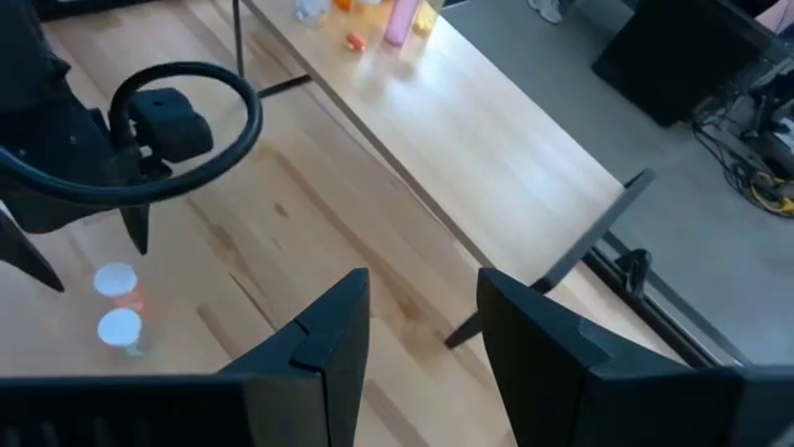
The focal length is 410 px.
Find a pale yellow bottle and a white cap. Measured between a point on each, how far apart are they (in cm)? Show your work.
Pale yellow bottle: pixel (426, 20), depth ≈ 43.4 cm
White cap: pixel (114, 278), depth ≈ 30.6 cm
Gap in the image plane ≈ 35.9 cm
Depth gap = 43.4 - 30.6 = 12.8 cm
Distance = √(gap in the image plane² + depth gap²) = √(35.9² + 12.8²) = 38.1 cm
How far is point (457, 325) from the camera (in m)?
0.437
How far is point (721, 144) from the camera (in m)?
2.421
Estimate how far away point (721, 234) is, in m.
2.019
